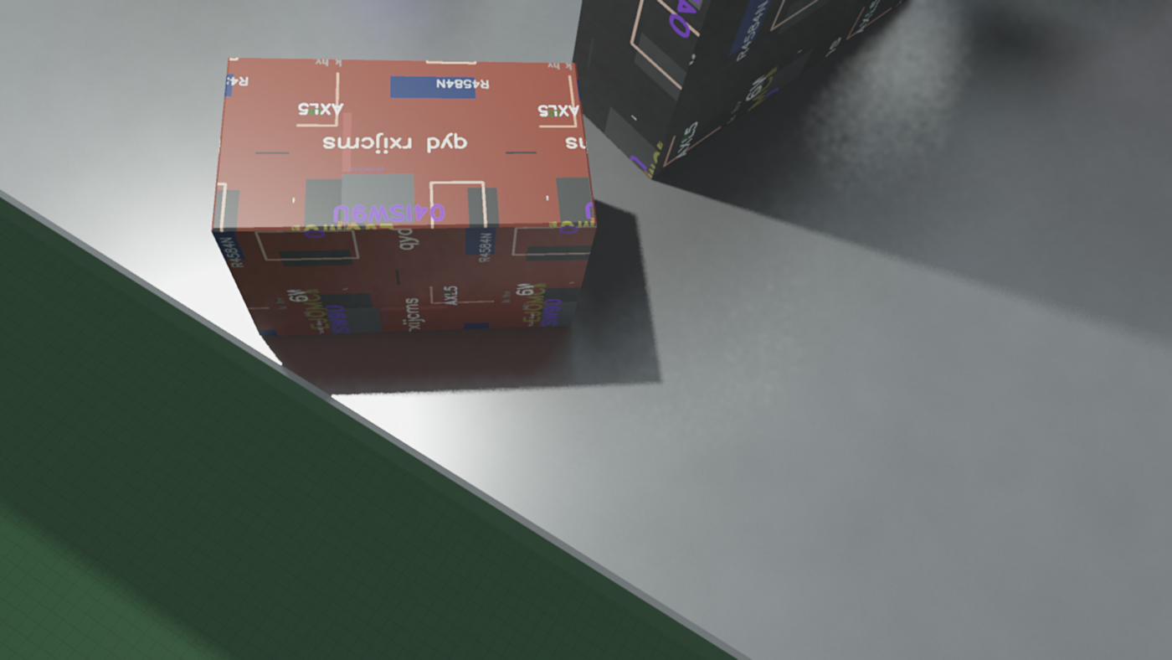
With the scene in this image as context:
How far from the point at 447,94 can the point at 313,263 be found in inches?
2.79

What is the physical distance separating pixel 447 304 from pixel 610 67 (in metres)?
0.119

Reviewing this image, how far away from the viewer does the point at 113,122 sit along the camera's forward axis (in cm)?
34.9

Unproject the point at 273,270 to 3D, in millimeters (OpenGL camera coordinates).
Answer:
(-100, 19, -276)

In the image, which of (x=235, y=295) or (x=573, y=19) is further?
(x=573, y=19)

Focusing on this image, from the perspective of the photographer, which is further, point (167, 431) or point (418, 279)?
point (167, 431)

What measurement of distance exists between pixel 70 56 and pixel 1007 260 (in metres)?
0.408

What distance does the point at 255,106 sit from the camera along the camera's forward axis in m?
0.274

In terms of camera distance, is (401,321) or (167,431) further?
(167,431)

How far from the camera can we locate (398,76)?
287 mm

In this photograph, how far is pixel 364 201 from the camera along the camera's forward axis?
0.866ft

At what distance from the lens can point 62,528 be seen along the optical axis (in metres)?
1.122

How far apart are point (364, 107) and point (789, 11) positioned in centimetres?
17.2

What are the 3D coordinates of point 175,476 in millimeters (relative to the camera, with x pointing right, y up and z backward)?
(-555, -197, -1170)

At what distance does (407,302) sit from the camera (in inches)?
11.99

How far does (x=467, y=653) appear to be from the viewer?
1.120 meters

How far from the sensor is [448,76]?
0.290 m

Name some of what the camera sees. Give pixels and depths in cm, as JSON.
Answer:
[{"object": "box", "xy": [403, 194], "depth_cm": 26.7}]
